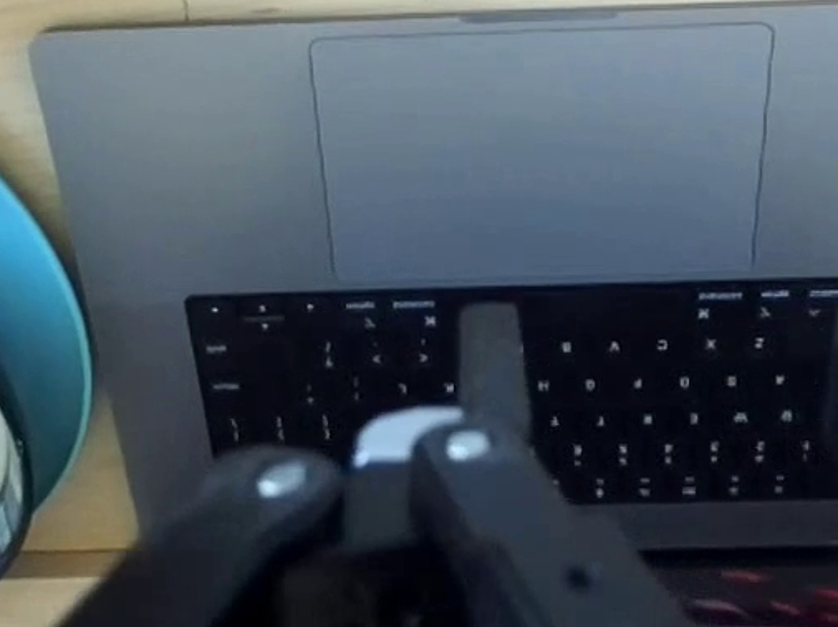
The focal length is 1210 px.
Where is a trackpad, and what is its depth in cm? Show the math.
Position in the image: (544, 153)
Opposite edges: (323, 161), (760, 148)
Size in pixels = √((760 - 323)² + (161 - 148)²) = 437 px
Actual size ≈ 15.8 cm
Depth = focal length × actual size / size in pixels = 1210 × 15.8 / 437 = 43.7 cm
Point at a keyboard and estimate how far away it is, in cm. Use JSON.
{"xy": [676, 368], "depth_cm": 48.7}
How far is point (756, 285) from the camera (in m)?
0.468
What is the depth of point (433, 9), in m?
0.424
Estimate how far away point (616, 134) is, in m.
0.437
